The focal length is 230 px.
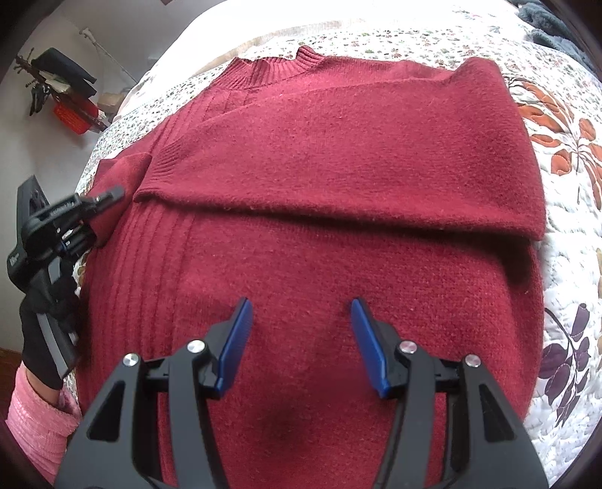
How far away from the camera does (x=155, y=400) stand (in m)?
0.061

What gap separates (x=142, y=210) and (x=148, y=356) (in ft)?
0.487

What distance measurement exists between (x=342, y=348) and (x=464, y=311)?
66 mm

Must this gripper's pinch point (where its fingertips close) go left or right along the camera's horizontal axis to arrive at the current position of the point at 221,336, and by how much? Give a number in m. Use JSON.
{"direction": "left", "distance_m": 0.034}

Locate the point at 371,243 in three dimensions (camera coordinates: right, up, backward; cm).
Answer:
(3.8, 0.2, -12.4)

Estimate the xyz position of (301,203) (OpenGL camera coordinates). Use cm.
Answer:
(-0.1, 2.7, -13.7)

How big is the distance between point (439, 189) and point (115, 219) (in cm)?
32.6

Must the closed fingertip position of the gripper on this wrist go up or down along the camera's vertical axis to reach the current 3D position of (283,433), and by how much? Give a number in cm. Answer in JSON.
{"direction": "down", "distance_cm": 7.2}

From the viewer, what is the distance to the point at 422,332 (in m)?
0.099

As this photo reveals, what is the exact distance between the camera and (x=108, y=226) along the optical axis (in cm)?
21.0

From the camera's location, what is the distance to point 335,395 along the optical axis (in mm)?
103

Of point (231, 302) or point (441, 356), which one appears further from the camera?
point (231, 302)

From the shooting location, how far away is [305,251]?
0.134 m

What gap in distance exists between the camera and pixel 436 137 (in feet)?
0.423

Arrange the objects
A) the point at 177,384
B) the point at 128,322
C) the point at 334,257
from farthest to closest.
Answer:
the point at 128,322 → the point at 334,257 → the point at 177,384

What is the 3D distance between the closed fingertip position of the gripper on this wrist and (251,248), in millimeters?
51

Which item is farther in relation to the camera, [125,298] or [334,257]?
[125,298]

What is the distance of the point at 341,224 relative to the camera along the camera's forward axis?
0.436 ft

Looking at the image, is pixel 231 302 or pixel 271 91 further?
pixel 271 91

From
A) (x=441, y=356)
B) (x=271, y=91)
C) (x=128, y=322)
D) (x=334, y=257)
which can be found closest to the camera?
(x=441, y=356)

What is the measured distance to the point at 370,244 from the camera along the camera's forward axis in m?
0.124

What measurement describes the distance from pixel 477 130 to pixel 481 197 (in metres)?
0.057

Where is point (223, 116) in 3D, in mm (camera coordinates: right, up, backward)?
(-84, 140, -208)

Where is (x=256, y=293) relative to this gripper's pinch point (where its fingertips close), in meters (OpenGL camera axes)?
(-0.028, 0.010, -0.002)

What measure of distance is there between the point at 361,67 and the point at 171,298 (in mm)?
280

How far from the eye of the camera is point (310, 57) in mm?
207

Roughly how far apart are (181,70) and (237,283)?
620 mm
